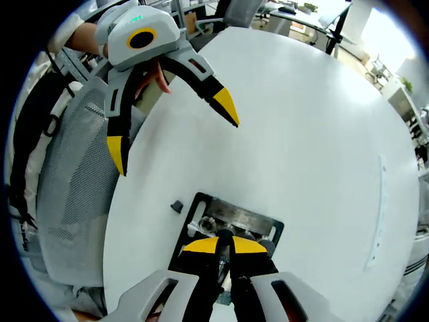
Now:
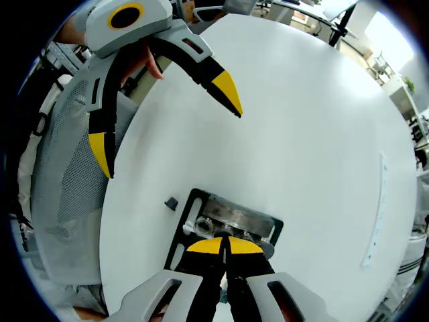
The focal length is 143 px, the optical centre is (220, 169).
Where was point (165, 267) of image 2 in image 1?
[168, 269]
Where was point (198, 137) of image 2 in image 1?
[202, 145]
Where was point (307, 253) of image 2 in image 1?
[309, 255]
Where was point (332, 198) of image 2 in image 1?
[331, 200]
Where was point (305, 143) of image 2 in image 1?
[304, 148]
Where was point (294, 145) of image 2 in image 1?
[293, 151]
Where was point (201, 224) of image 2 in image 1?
[205, 223]
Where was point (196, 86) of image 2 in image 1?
[200, 100]
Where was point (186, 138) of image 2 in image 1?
[191, 145]
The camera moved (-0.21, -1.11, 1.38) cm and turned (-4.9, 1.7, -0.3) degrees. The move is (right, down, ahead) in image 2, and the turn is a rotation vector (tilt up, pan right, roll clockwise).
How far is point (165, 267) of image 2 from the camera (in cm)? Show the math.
Same point in image 1: (168, 269)
Lens distortion: too large to triangulate
Depth: about 17.3 cm
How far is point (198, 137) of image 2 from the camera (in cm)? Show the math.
Same point in image 1: (202, 145)
Lens distortion: small
Corrected for the turn = (202, 145) rotated by (4.9, -1.7, 0.3) degrees = (197, 132)
Shift in y = 132 - 137 = -5 px, too small to triangulate
Depth: about 21.0 cm
